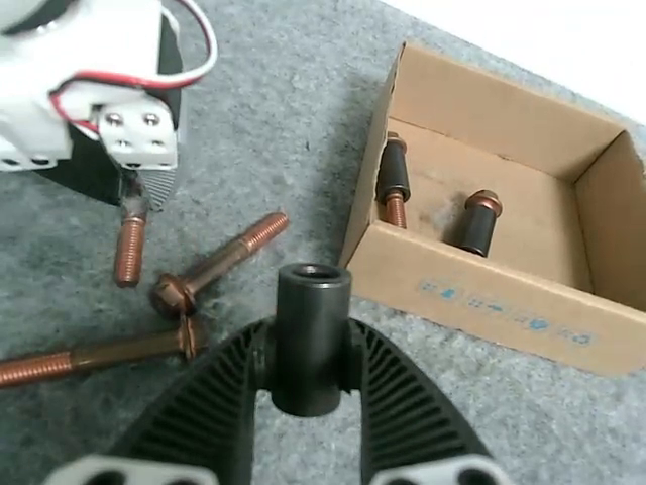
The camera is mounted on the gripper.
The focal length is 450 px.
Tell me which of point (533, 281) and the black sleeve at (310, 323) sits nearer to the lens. The black sleeve at (310, 323).
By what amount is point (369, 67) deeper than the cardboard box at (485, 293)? 143 millimeters.
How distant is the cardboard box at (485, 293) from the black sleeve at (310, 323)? 107 millimeters.
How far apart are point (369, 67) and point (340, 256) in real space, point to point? 176 millimeters.
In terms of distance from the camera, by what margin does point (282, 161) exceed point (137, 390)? 88 millimeters.
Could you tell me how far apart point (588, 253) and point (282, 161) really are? 193 millimeters.
